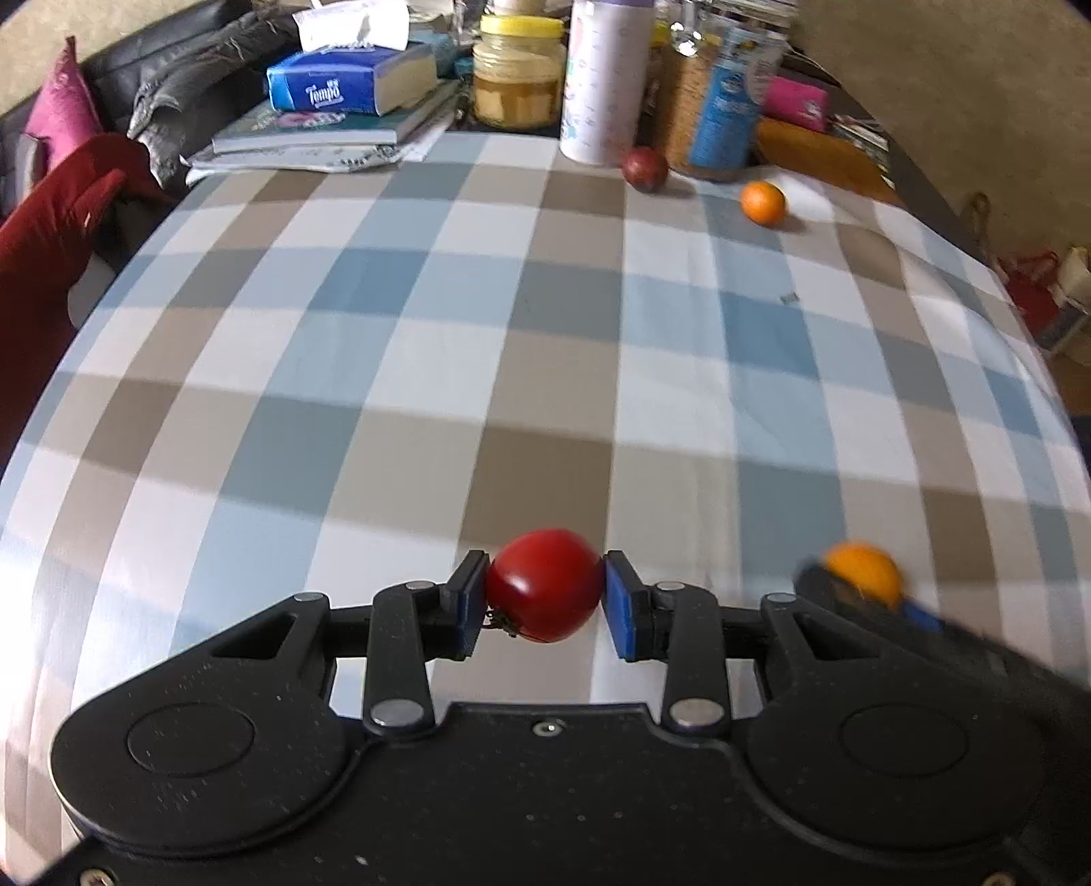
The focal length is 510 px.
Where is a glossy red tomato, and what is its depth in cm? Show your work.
Pixel: (547, 579)
Edge pixels: (508, 620), (586, 543)
Apparent size = sqrt((586 - 508)^2 + (620 - 543)^2) = 110 px
Actual size: about 3.1 cm
Distance from the camera = focal length * actual size / apparent size = 510 * 3.1 / 110 = 14.4 cm
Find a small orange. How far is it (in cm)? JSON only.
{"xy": [763, 201], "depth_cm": 34.0}
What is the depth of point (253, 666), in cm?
6.2
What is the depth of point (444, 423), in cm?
24.3
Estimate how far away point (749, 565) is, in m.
0.215
